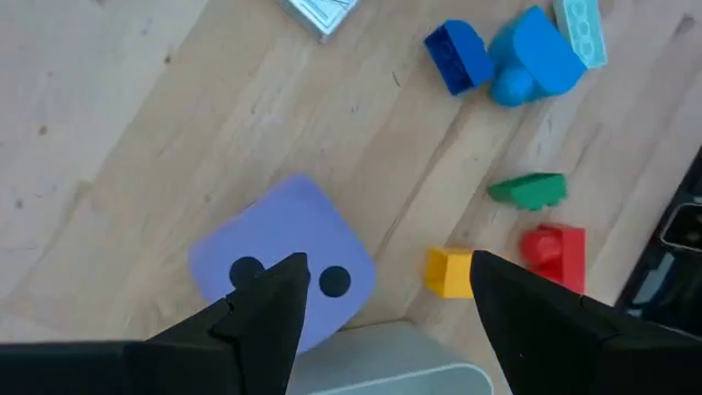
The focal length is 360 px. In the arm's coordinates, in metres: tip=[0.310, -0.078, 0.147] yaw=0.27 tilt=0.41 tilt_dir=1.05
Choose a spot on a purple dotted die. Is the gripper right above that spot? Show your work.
Purple dotted die: pixel (291, 223)
Spot straight below the gripper: (332, 230)
Error right in the picture ≈ -0.020 m
Error up in the picture ≈ 0.003 m
Picture right, in the arm's axes = (cos(yaw), sin(yaw)) = (cos(0.27), sin(0.27)) = (0.964, 0.267)
Picture up, in the arm's axes = (-sin(yaw), cos(yaw)) = (-0.267, 0.964)
Move = error right · picture right + error up · picture up = -0.020 · (0.964, 0.267) + 0.003 · (-0.267, 0.964) = (-0.020, -0.002) m
New position = tip + move = (0.310, -0.078) + (-0.020, -0.002) = (0.290, -0.080) m
Length of the move = √((-0.020)² + (-0.002)²) = 0.02010 m
Lined up (within 0.02 m)? 0.02010 ≥ 0.02, so no
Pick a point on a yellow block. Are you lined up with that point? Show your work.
Yellow block: pixel (446, 274)
Spot straight below the gripper: (332, 230)
Error right in the picture ≈ 0.094 m
Error up in the picture ≈ -0.043 m
Picture right, in the arm's axes = (cos(yaw), sin(yaw)) = (cos(0.27), sin(0.27)) = (0.964, 0.267)
Picture up, in the arm's axes = (-sin(yaw), cos(yaw)) = (-0.267, 0.964)
Move = error right · picture right + error up · picture up = 0.094 · (0.964, 0.267) + (-0.043) · (-0.267, 0.964) = (0.102, -0.016) m
New position = tip + move = (0.310, -0.078) + (0.102, -0.016) = (0.412, -0.094) m
Length of the move = √(0.102² + (-0.016)²) = 0.103 m
Lined up (within 0.02 m)? 0.103 ≥ 0.02, so no
